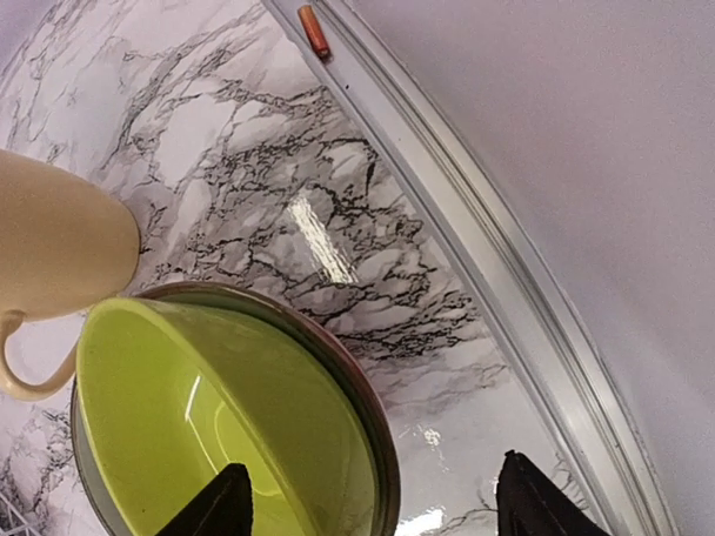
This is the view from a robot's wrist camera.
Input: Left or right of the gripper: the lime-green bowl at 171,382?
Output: left
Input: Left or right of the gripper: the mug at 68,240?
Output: left
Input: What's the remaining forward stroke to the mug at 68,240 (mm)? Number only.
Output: 78
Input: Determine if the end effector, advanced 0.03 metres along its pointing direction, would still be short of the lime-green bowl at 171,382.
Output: Yep.
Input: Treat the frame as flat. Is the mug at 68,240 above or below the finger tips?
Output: Above.
